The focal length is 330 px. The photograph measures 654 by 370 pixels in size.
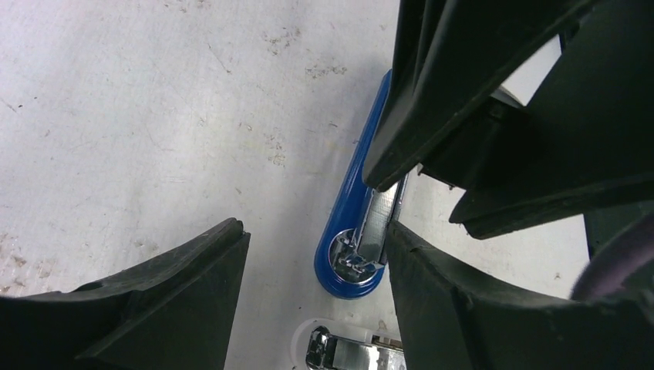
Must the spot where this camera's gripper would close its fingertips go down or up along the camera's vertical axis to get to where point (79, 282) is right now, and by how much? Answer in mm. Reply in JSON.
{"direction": "down", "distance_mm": 22}

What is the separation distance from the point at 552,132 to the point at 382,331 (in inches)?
5.28

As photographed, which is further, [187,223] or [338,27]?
[338,27]

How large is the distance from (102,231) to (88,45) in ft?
0.315

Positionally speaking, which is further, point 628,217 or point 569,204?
point 628,217

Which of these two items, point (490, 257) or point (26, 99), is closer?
point (26, 99)

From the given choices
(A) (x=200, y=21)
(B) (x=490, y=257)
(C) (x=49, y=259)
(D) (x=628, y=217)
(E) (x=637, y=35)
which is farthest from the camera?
(D) (x=628, y=217)

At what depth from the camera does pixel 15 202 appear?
138 millimetres

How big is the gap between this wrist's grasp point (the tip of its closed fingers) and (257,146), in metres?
0.062

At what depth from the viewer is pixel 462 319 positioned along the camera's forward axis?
0.064m

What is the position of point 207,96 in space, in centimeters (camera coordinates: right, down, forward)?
(-6.4, -5.0, 18.2)

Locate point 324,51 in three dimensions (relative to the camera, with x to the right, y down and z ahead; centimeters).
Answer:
(-0.1, -9.1, 22.0)

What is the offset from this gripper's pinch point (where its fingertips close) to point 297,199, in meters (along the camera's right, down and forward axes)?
(-0.010, -0.011, 0.034)

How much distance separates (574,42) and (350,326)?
0.484 ft

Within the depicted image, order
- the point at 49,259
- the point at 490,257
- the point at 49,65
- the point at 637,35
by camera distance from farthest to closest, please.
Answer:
the point at 490,257, the point at 49,65, the point at 49,259, the point at 637,35

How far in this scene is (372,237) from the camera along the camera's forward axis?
0.484ft

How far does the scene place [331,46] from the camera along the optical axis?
0.223 meters

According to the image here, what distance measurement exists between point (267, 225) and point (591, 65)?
0.142m

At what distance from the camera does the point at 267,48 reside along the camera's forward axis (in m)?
0.204

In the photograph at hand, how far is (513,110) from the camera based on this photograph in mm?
89

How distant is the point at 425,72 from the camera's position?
2.49 inches

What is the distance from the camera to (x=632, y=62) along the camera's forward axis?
0.073m

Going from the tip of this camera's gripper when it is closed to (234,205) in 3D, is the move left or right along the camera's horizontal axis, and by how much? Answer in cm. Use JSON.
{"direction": "left", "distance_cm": 4.1}

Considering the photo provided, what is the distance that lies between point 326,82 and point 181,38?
0.287 feet

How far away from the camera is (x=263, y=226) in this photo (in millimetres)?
173

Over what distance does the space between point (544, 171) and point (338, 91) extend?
151 millimetres

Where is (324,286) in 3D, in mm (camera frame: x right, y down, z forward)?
(0, 48, 166)
